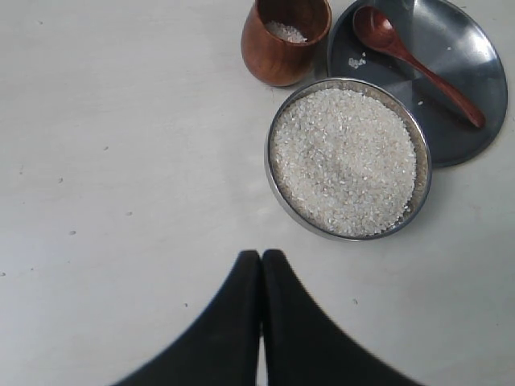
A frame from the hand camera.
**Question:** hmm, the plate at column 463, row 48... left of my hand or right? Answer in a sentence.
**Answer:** Relative to the gripper, the plate at column 463, row 48 is on the right.

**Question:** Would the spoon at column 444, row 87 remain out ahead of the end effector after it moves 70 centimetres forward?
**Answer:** No

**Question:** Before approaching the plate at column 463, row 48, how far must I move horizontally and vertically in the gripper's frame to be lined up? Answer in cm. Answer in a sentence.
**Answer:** The alignment correction needed for the plate at column 463, row 48 in the tool frame is 22.7 centimetres right and 4.8 centimetres up.

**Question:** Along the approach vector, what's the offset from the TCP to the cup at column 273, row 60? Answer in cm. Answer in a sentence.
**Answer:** Ignoring sideways offset, the cup at column 273, row 60 is ahead of the fingertips along the gripper's axis by 25.2 centimetres.

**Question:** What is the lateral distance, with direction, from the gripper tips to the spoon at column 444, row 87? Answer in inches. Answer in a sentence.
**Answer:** Relative to the jaws, the side-to-side position of the spoon at column 444, row 87 is 7.6 inches right.

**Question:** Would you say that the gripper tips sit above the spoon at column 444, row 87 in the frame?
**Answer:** No.

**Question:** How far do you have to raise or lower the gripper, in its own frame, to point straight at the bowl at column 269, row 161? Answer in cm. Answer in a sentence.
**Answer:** The up/down offset of the bowl at column 269, row 161 from the tool axis, in gripper coordinates, is 2.5 centimetres down.

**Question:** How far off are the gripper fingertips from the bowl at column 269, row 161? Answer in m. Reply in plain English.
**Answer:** Straight-line range from the fingertips to the bowl at column 269, row 161: 0.189 metres.

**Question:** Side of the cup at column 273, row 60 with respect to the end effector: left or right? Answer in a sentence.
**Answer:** Relative to the gripper, the cup at column 273, row 60 is on the right.

